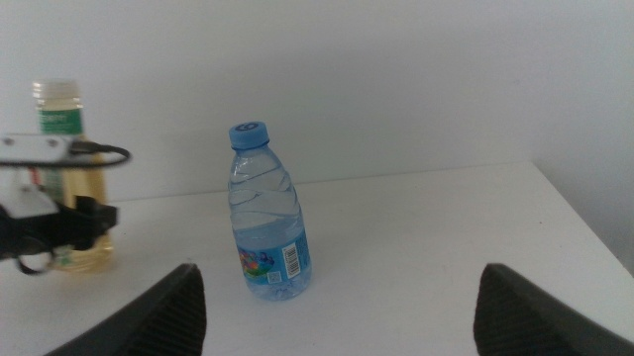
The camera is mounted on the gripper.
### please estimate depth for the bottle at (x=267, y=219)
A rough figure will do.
It's roughly 38 centimetres from the lens.

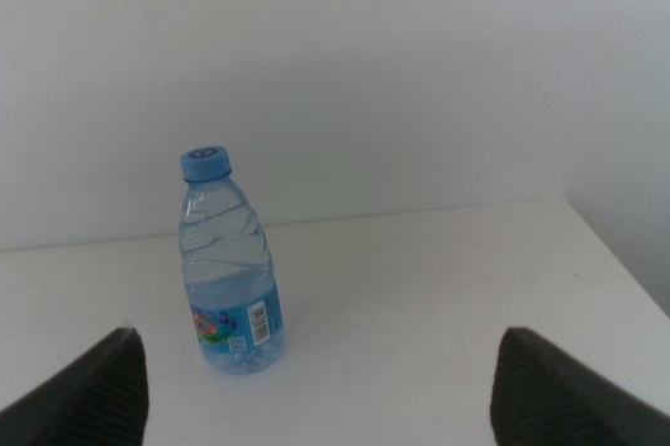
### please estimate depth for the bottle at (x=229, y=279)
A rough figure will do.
It's roughly 39 centimetres from the lens.

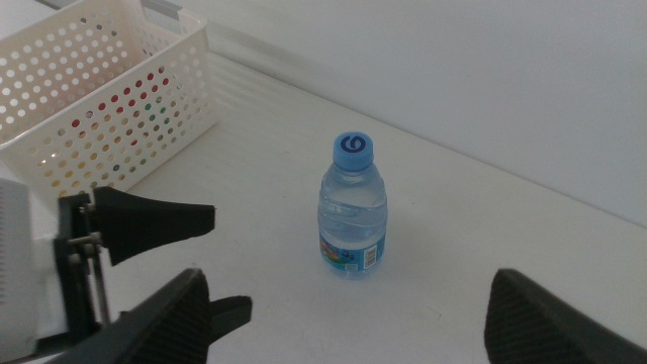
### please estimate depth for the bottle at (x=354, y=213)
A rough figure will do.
It's roughly 38 centimetres from the lens.

